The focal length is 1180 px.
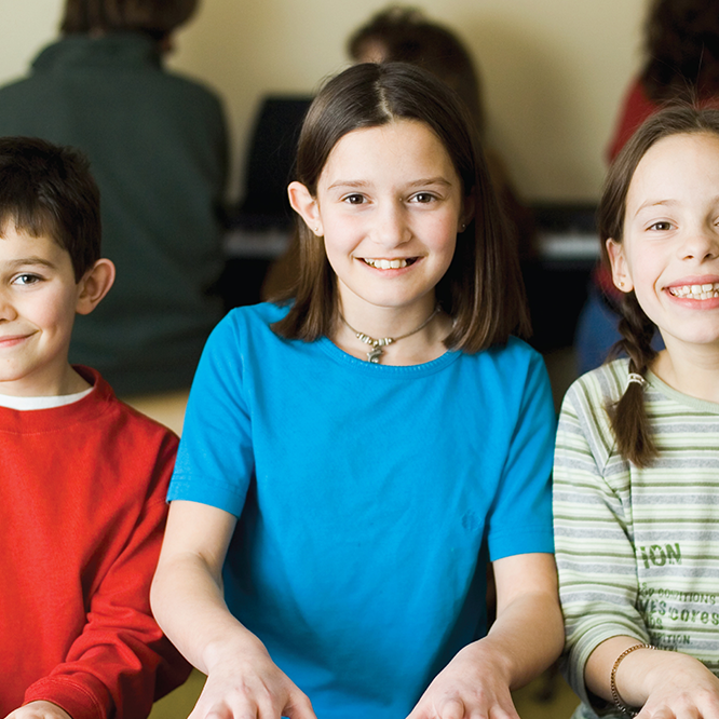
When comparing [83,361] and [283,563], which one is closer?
[283,563]

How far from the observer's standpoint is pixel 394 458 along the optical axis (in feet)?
4.56

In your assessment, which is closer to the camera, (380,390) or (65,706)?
(65,706)

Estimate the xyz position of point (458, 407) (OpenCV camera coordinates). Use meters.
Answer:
(0.12, 0.06, 1.41)

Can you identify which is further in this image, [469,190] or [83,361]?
[83,361]

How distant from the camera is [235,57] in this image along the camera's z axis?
3.79m

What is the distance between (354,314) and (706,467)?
0.45 metres

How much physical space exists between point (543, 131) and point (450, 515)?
266 cm

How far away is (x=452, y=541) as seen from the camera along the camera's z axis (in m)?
1.38

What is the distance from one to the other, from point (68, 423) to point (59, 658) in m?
0.27

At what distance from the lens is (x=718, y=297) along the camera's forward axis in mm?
1299

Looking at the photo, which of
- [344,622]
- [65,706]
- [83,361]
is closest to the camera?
[65,706]

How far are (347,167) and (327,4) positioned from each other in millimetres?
2557

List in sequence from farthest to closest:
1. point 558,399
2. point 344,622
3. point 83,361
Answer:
1. point 558,399
2. point 83,361
3. point 344,622

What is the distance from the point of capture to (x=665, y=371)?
141cm

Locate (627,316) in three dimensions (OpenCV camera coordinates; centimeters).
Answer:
(33, -5, 146)

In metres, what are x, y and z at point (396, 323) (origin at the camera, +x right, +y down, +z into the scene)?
(0.05, -0.04, 1.43)

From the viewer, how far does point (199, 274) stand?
2.89 m

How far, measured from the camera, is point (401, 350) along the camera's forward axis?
144 centimetres

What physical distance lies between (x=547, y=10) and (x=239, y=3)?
38.0 inches

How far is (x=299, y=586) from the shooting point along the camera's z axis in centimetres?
139

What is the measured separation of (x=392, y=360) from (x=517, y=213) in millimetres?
1824

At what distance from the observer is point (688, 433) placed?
1.35m
